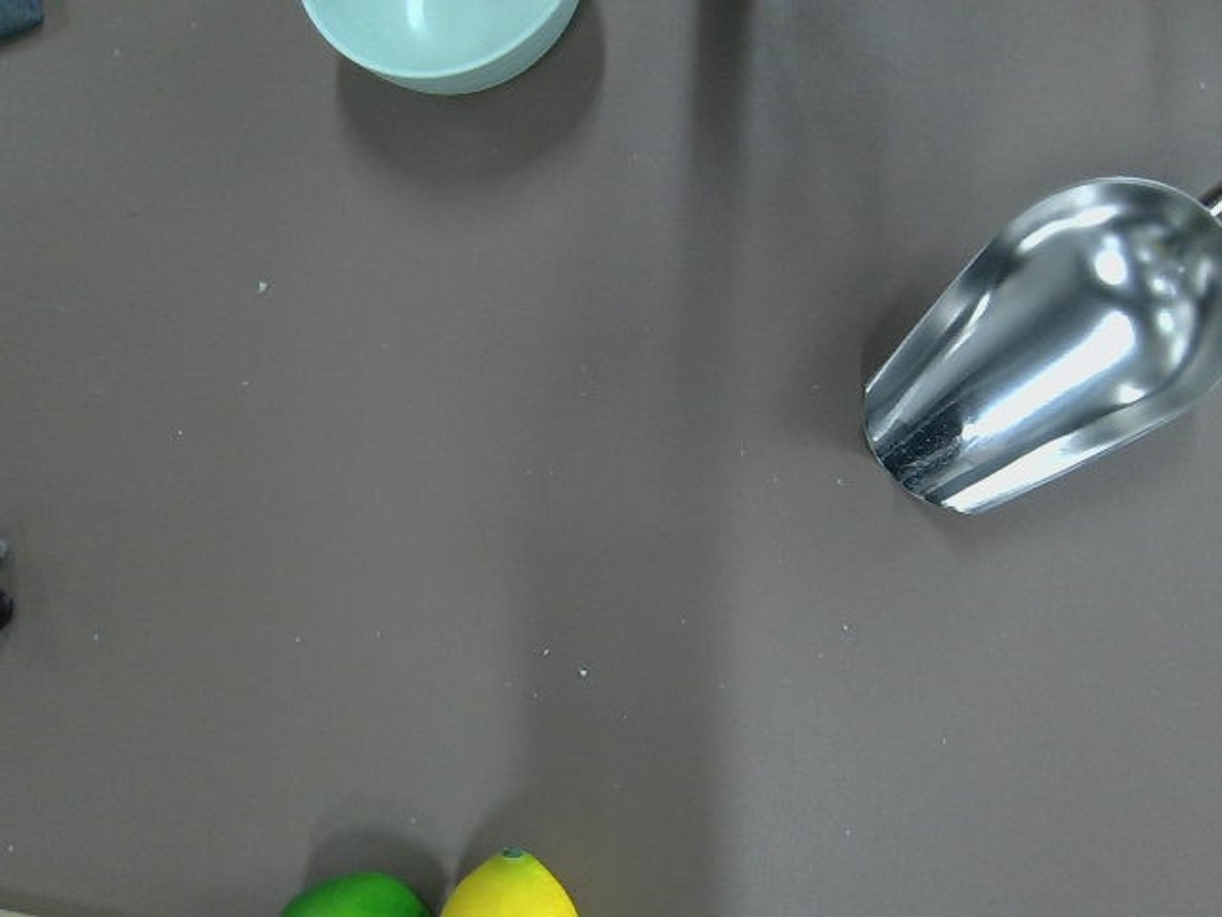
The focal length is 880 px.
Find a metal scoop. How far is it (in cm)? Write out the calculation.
Pixel: (1051, 346)
Edges: (1001, 231), (1113, 449)
Span in the image = √((1113 - 1001)² + (449 - 231)²) = 245 px
Real span ≈ 9.6 cm
Depth = focal length × real span / span in the image = 880 × 9.6 / 245 = 34.5 cm
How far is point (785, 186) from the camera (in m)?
0.400
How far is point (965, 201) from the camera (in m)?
0.386
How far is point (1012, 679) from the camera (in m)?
0.371
